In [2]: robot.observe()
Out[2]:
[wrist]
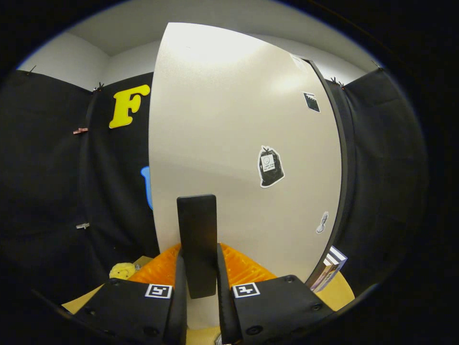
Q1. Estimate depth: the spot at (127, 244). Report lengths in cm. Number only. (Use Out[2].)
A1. 65.0

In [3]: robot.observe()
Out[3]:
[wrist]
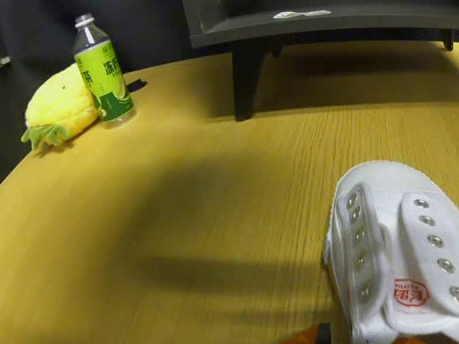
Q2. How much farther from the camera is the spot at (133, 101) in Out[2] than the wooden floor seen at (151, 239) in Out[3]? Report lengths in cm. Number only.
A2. 40.6

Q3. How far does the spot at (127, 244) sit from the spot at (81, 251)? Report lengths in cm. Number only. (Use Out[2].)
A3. 32.6

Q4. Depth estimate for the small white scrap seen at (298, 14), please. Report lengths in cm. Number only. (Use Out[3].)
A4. 28.1

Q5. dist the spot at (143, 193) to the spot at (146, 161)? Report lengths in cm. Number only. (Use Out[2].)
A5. 17.6

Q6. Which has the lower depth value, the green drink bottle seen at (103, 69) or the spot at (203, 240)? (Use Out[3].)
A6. spot at (203, 240)

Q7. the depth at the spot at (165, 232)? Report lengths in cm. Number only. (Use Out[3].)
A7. 26.1

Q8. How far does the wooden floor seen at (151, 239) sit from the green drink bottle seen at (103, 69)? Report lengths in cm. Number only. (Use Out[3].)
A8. 30.2

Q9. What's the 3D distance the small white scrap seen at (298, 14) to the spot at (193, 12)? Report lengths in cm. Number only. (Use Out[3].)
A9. 10.1

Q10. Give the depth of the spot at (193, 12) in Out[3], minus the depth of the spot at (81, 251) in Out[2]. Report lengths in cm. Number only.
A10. -18.6

